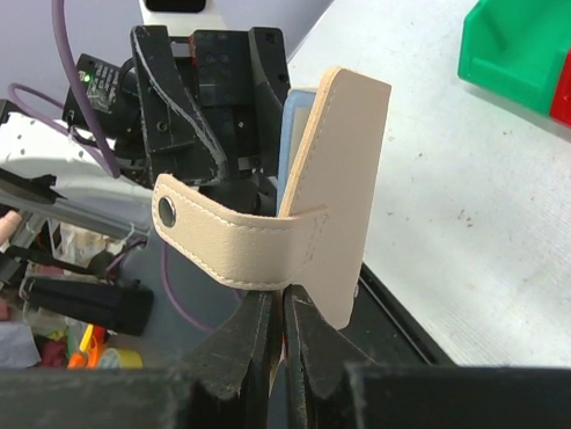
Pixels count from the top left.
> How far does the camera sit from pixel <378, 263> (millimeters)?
The camera is 548 millimeters from pixel <378, 263>.
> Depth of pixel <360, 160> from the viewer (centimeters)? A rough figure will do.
Somewhere near 14 centimeters.
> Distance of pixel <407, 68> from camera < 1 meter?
yes
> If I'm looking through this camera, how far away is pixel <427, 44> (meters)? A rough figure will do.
Looks like 0.61 meters.
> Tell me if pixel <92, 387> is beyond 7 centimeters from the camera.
no
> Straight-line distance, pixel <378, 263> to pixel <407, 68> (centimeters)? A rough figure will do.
Around 27 centimeters.
